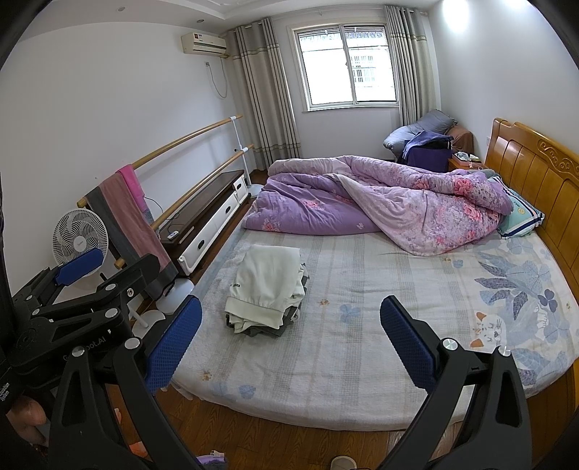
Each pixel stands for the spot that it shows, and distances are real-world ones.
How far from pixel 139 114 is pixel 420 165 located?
9.604 feet

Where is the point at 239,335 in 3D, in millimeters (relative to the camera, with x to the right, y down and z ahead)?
(-199, 390, 794)

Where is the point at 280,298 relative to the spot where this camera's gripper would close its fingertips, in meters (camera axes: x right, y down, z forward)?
(-0.034, 0.183, 0.622)

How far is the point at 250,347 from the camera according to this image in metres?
0.75

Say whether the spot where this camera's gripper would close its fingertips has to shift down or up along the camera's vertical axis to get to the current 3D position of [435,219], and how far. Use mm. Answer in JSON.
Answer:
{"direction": "up", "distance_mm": 119}

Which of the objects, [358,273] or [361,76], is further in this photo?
[361,76]

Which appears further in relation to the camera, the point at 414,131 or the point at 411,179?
the point at 414,131

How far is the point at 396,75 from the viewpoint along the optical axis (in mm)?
2370

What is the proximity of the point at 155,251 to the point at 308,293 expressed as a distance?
3.935 feet

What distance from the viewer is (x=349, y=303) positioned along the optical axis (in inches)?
33.06

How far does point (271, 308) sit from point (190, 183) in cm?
211.0

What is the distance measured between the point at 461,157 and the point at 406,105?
134.0 centimetres

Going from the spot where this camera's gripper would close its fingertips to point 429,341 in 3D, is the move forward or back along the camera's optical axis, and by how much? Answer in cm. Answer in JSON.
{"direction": "back", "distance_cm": 3.7}

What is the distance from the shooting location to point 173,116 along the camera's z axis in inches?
76.25

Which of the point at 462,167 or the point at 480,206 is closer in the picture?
the point at 480,206

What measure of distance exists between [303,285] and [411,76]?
334.2 cm

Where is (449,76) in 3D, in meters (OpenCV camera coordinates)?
(2.194, -2.190, 1.870)

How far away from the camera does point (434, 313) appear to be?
687mm

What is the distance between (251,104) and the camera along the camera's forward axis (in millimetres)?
3095

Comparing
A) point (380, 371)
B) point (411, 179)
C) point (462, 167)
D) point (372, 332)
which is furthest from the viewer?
point (462, 167)

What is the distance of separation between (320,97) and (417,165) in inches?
78.09

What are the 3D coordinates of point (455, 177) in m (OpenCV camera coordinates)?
(0.951, -0.336, 0.998)

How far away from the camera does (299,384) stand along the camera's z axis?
606 millimetres

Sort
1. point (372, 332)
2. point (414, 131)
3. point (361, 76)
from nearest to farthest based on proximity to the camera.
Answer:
point (372, 332), point (414, 131), point (361, 76)

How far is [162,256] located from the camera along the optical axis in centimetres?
149.8

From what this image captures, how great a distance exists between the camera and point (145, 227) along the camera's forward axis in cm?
135.3

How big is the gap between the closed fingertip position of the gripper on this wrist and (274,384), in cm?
66.9
